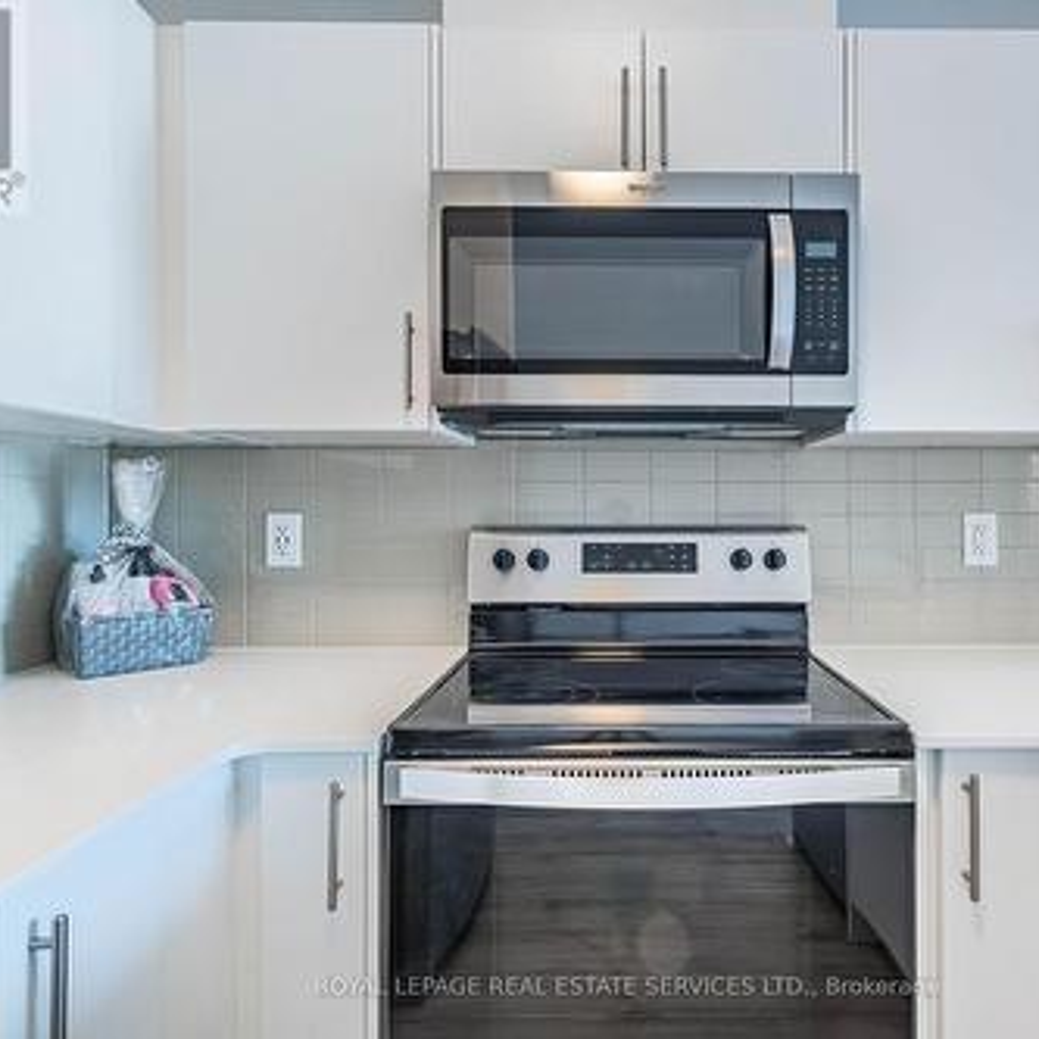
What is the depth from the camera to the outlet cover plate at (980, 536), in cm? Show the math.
Edge pixels: (980, 512), (980, 568)
True span parallel to the image plane ≈ 11.9 cm
Span in the image = 568 − 512 = 56 px
Focal length ≈ 950 px
Depth = focal length × true span / span in the image = 950 × 11.9 / 56 = 201.9 cm
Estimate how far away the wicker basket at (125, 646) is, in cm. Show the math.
Edge pixels: (58, 647), (212, 638)
True span parallel to the image plane ≈ 28.3 cm
Span in the image = √((212 − 58)² + (647 − 638)²) = 154 px
Depth = focal length × true span / span in the image = 950 × 28.3 / 154 = 174.6 cm
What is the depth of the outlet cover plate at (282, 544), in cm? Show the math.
Edge pixels: (284, 511), (284, 569)
True span parallel to the image plane ≈ 12.2 cm
Span in the image = 569 − 511 = 58 px
Depth = focal length × true span / span in the image = 950 × 12.2 / 58 = 199.8 cm
